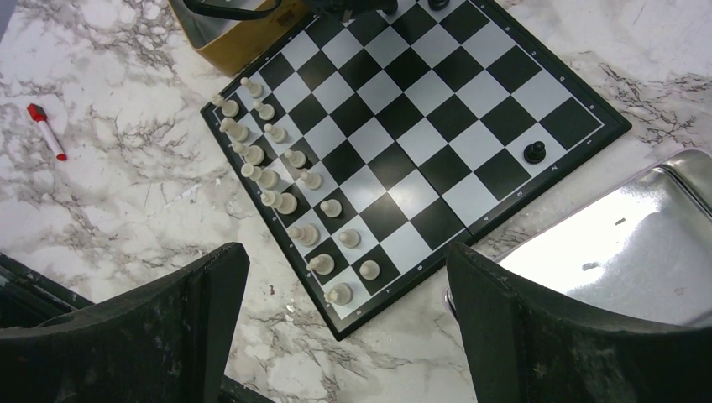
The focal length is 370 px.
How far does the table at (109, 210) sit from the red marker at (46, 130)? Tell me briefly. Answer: It comes to 16.6 centimeters.
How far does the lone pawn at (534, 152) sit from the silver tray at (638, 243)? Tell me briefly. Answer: Straight line: 9.9 centimeters.
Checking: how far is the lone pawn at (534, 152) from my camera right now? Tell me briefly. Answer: Approximately 27.3 centimeters.
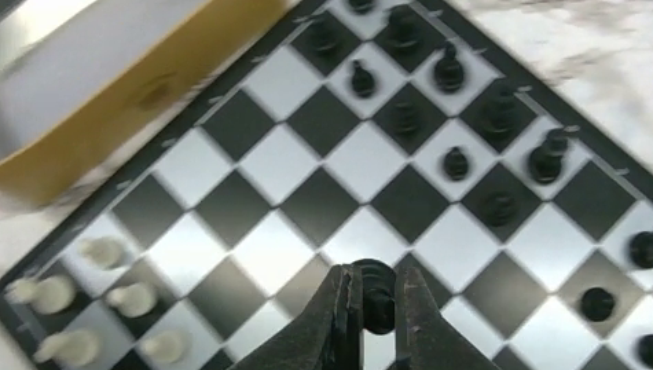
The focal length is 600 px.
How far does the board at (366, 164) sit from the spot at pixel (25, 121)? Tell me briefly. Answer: It comes to 20.5 centimeters.
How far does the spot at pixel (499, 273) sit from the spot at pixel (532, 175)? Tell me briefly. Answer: Straight line: 5.0 centimeters.
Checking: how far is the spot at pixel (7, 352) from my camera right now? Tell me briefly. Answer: Approximately 33.3 centimeters.
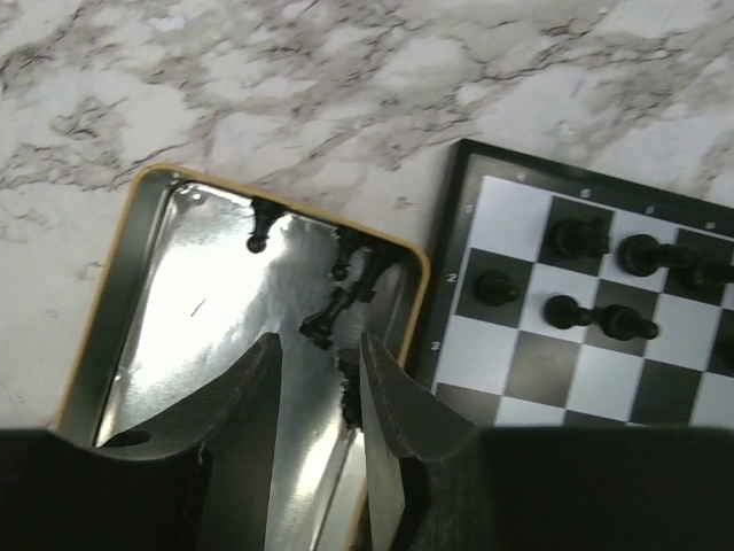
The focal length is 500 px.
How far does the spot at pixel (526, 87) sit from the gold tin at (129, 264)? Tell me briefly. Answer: It comes to 19.9 centimeters.
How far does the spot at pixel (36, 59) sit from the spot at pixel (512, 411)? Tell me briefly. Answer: Straight line: 27.0 centimeters.
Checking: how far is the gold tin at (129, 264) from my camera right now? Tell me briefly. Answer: Approximately 19.8 centimeters.
